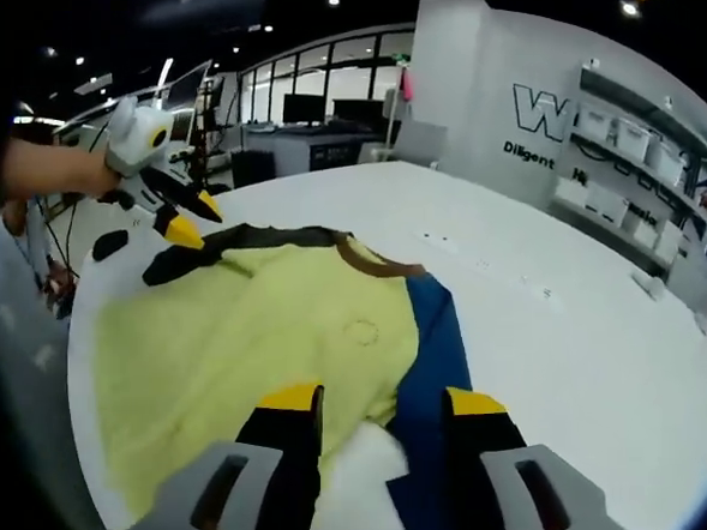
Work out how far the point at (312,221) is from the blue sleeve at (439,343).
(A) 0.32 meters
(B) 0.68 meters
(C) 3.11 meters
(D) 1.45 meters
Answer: (A)
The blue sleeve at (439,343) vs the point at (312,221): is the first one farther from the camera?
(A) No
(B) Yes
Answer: (A)
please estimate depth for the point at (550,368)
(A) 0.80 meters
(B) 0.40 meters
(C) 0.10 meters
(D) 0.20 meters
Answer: (D)
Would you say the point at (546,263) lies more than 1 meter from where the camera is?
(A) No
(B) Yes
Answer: (A)
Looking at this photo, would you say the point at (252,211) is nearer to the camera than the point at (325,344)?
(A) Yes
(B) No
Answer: (B)
